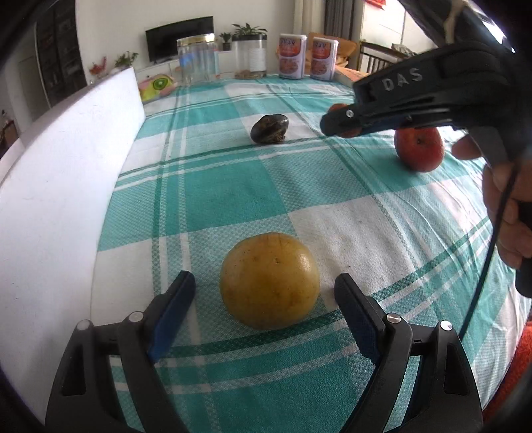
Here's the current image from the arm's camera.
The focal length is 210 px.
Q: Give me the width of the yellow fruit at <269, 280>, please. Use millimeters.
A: 44 mm
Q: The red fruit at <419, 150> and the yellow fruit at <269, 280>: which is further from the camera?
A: the red fruit
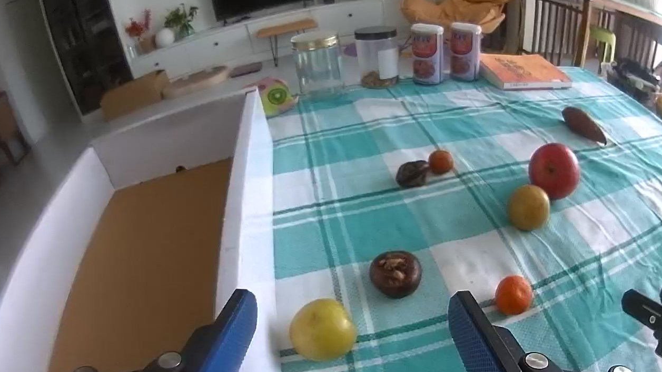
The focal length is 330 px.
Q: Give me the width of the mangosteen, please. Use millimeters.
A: 46 mm
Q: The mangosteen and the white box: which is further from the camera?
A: the mangosteen
